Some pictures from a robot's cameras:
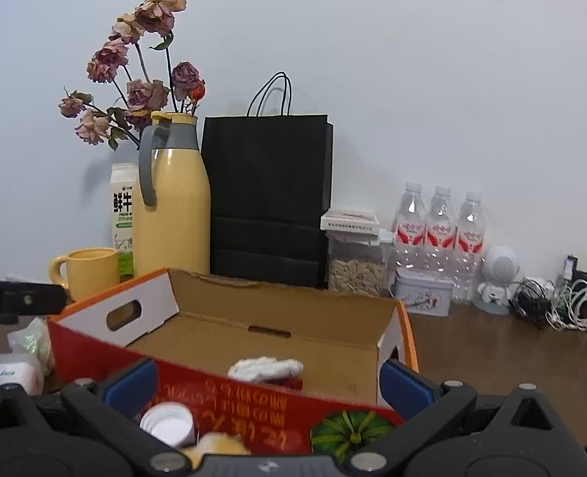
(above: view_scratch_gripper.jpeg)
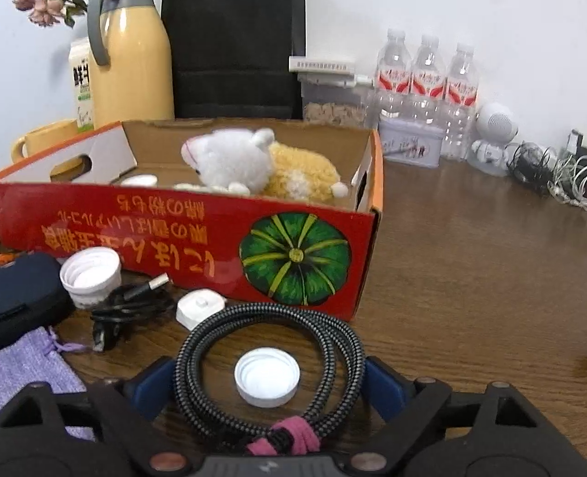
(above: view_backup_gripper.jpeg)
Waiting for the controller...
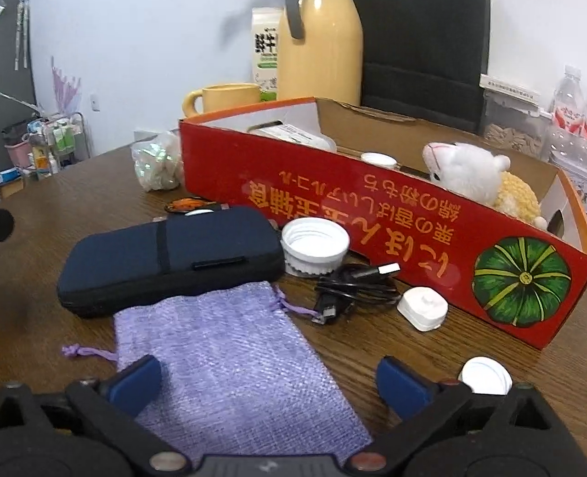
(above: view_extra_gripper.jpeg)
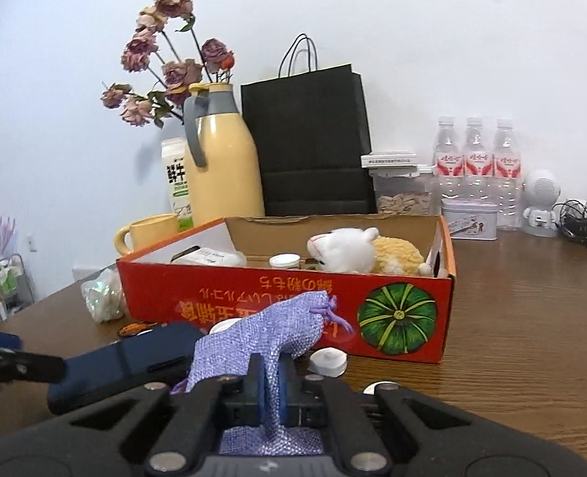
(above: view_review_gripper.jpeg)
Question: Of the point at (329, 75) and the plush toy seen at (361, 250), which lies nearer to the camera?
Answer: the plush toy seen at (361, 250)

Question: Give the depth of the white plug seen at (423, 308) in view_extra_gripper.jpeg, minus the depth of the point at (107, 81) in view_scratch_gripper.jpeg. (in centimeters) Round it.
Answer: -42 cm

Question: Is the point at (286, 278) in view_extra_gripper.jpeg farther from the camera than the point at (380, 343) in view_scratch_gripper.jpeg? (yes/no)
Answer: no

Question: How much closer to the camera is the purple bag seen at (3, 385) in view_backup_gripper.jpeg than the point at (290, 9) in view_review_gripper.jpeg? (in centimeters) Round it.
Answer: 57 cm

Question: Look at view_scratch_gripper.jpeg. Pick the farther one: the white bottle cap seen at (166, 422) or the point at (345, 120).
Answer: the point at (345, 120)

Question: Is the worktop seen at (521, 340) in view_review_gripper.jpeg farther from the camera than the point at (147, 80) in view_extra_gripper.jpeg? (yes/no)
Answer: no

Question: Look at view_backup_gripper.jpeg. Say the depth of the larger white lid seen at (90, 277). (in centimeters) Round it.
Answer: 18 cm

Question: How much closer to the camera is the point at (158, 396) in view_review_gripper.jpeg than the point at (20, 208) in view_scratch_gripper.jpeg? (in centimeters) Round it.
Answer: 87 cm

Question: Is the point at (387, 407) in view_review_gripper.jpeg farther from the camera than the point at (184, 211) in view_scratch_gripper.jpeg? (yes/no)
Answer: no

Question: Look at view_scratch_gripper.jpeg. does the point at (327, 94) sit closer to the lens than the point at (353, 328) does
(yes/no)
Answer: no

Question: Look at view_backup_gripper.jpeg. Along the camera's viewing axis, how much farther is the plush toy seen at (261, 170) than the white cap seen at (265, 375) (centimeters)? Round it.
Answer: 8 cm

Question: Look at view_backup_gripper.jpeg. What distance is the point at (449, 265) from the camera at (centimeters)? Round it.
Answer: 26 cm

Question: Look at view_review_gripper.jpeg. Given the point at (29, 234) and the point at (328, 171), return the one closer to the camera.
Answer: the point at (328, 171)

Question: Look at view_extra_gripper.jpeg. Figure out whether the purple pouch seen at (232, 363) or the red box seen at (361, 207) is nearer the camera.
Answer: the purple pouch

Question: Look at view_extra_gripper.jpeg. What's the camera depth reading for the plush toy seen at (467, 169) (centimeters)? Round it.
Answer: 21 cm

